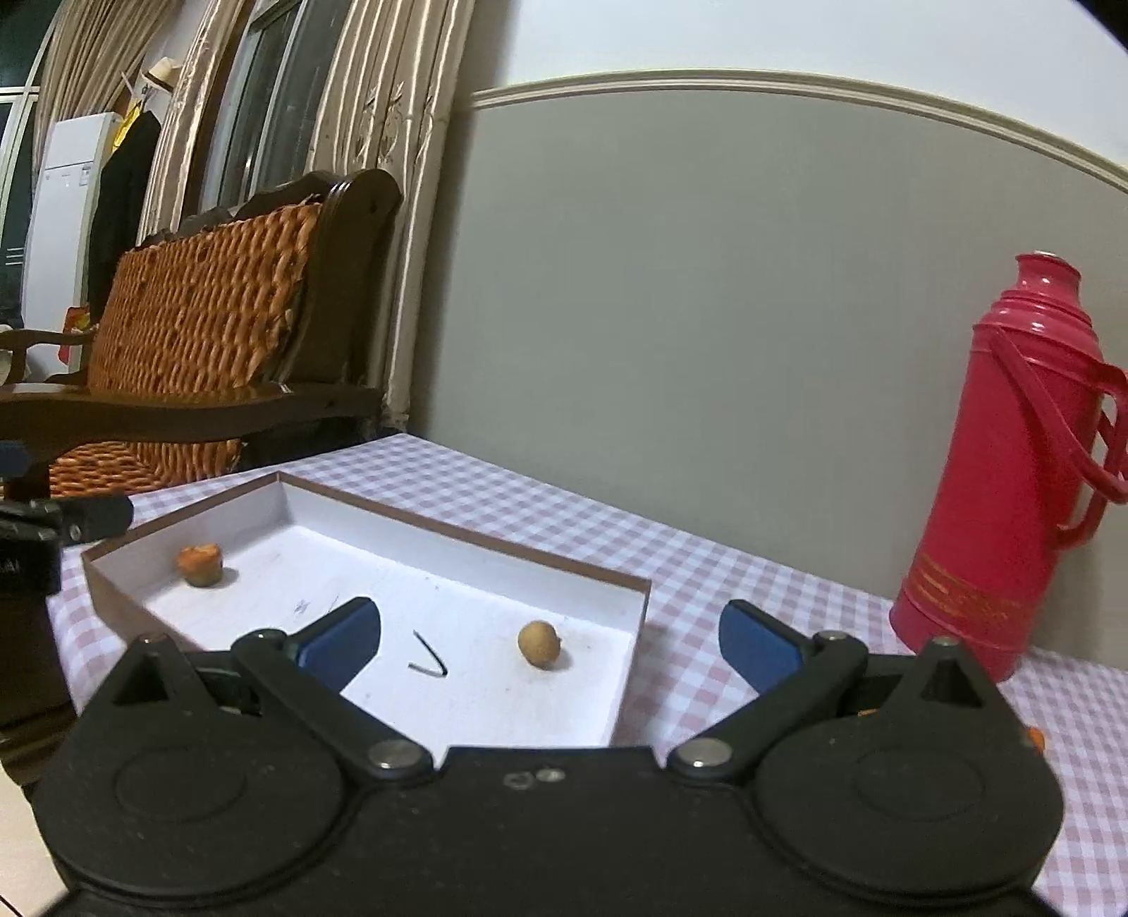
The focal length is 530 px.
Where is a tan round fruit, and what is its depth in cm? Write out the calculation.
Location: (538, 641)
Edge pixels: (525, 625), (553, 662)
Span in the image = sqrt((553 - 525)^2 + (662 - 625)^2) = 46 px
Actual span: about 2.8 cm
Distance from the camera = focal length * actual span / span in the image = 530 * 2.8 / 46 = 32.3 cm
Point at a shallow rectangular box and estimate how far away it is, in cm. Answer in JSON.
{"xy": [303, 546], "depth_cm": 39.1}
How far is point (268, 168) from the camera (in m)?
1.196
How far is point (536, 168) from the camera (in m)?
0.636
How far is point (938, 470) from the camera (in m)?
0.441
